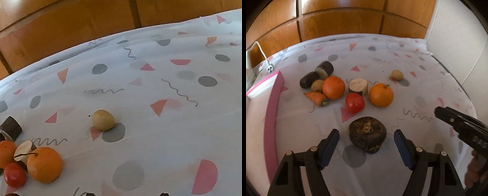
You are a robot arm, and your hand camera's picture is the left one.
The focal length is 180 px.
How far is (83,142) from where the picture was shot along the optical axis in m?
0.211

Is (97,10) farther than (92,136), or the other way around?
(97,10)

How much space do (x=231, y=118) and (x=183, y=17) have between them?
14.98 inches

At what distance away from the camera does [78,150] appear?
0.658 feet

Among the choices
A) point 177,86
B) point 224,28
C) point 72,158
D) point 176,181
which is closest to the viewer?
point 176,181

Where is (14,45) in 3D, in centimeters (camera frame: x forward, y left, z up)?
(43.9, 29.2, 16.7)

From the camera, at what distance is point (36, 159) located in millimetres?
165

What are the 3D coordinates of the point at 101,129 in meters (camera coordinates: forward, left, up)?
(0.215, 0.023, -0.037)

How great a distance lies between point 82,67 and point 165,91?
0.564 feet

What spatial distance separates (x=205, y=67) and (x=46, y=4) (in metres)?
0.397

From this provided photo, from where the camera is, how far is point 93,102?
0.902 feet

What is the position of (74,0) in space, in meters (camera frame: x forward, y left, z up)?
(0.411, 0.117, 0.258)

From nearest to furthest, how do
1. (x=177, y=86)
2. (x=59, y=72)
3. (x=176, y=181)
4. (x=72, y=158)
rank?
(x=176, y=181) < (x=72, y=158) < (x=177, y=86) < (x=59, y=72)

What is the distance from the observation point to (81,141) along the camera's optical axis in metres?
0.212

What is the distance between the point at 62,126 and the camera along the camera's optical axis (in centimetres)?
24.8

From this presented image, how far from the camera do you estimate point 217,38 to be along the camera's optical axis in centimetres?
33.7

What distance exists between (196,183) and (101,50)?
37.1 cm

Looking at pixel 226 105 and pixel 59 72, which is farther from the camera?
pixel 59 72

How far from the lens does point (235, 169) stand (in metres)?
0.133

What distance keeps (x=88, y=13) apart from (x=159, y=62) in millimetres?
244

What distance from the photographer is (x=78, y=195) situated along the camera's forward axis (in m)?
0.151

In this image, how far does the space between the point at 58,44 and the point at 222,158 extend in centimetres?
46.2

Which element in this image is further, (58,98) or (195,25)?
(195,25)
